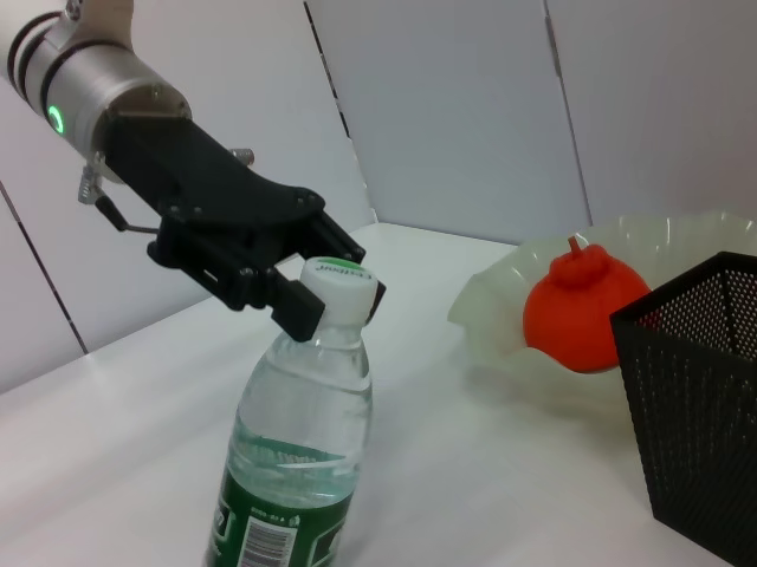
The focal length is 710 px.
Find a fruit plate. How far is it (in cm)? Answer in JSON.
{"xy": [660, 248], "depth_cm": 53.2}
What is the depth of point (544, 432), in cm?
42.9
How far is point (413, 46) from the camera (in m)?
0.734
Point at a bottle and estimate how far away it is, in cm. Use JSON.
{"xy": [303, 414], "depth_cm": 30.3}
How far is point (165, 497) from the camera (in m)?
0.492
